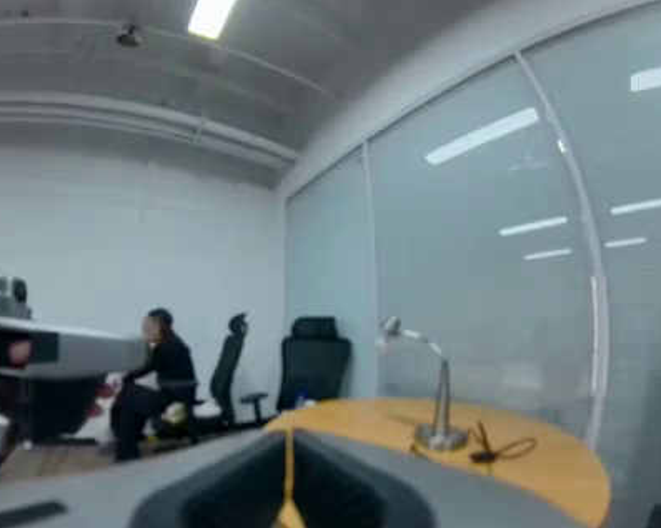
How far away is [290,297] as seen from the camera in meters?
2.271

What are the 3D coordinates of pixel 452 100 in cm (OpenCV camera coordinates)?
(70.1, -93.2, 131.0)

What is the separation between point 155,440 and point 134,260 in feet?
5.241

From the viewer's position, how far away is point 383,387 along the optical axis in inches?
53.63

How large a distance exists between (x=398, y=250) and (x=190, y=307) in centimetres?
174.8

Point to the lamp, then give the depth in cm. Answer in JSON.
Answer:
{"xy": [443, 405], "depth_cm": 63.3}

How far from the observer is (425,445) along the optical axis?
1.916ft

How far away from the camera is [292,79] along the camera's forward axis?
8.284ft

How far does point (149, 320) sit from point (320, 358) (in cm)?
119.0

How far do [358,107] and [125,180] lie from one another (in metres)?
2.146

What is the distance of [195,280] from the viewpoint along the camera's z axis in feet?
6.748

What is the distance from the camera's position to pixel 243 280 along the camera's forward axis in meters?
2.329

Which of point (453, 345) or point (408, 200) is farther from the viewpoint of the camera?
point (408, 200)

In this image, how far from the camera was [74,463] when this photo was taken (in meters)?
0.840

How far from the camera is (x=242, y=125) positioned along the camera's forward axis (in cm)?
254.9

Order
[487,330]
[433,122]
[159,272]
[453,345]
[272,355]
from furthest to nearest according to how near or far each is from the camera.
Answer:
1. [272,355]
2. [159,272]
3. [433,122]
4. [453,345]
5. [487,330]

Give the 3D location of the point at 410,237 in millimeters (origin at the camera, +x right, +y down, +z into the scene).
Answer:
(447, -154, 1426)

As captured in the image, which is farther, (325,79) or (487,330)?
(325,79)
